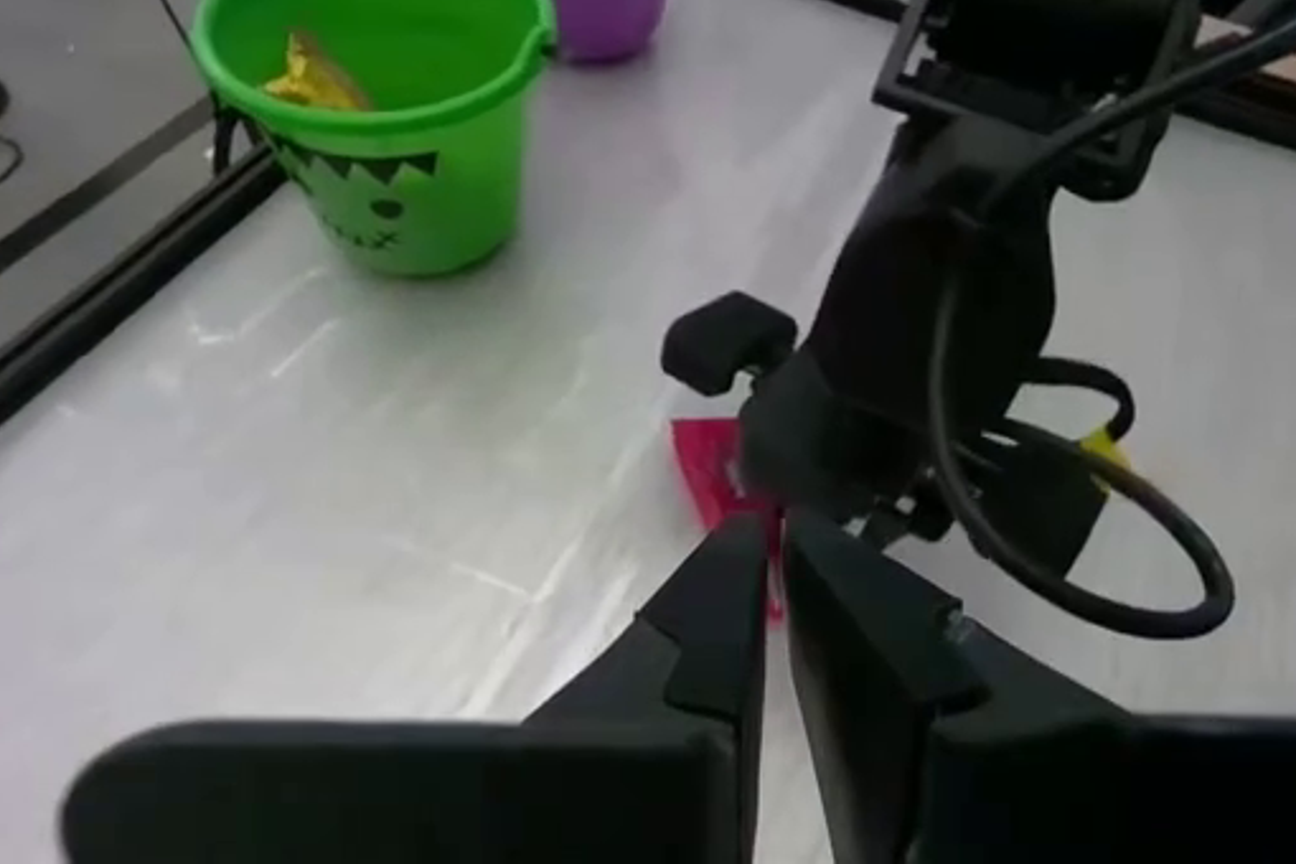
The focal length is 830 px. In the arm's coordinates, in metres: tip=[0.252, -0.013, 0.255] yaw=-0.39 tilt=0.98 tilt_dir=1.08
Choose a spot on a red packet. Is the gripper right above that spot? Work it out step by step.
Red packet: at (705, 468)
Going straight down, the gripper lands at: (628, 852)
Offset right in the picture ≈ 0.031 m
Offset up in the picture ≈ 0.171 m
Picture right, in the arm's axes = (cos(yaw), sin(yaw)) = (cos(-0.39), sin(-0.39)) = (0.925, -0.380)
Picture up, in the arm's axes = (-sin(yaw), cos(yaw)) = (0.380, 0.925)
Move = offset right * picture right + offset up * picture up = 0.031 * (0.925, -0.380) + 0.171 * (0.380, 0.925) = (0.094, 0.146) m
New position = tip + move = (0.252, -0.013) + (0.094, 0.146) = (0.346, 0.133) m
Length of the move = sqrt(0.094^2 + 0.146^2) = 0.174 m
Lined up (within 0.02 m)? 0.174 >= 0.02, so no
